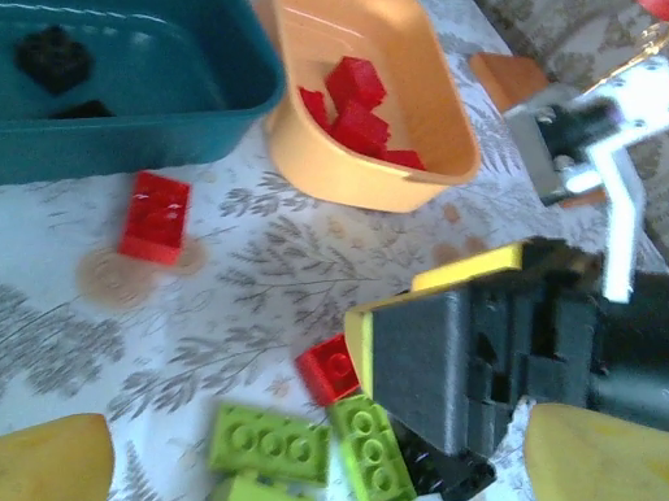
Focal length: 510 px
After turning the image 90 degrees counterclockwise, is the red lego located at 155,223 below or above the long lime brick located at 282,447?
below
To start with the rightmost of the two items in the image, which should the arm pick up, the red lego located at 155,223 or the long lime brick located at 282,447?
the long lime brick
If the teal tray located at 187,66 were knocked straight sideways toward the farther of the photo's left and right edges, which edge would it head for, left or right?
right
